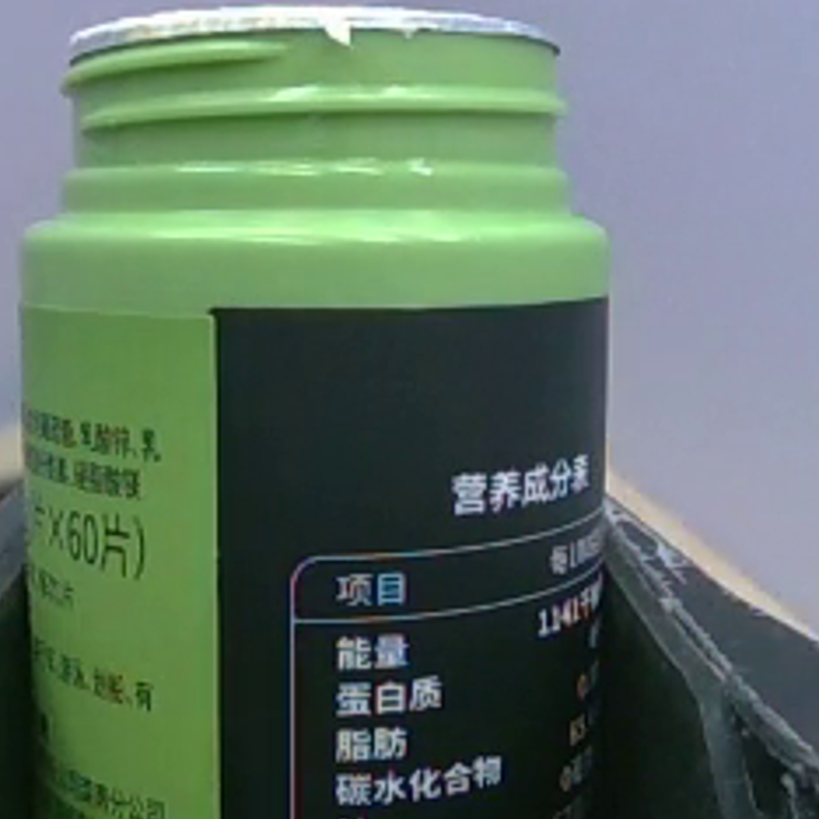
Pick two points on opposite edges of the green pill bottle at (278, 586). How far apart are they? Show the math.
Real span: about 4.5 cm
Endpoints: (29, 586), (603, 586)
Span in pixels = 603 - 29 = 574 px
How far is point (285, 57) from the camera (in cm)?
9.6
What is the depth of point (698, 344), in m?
0.800
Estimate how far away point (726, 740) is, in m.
0.086
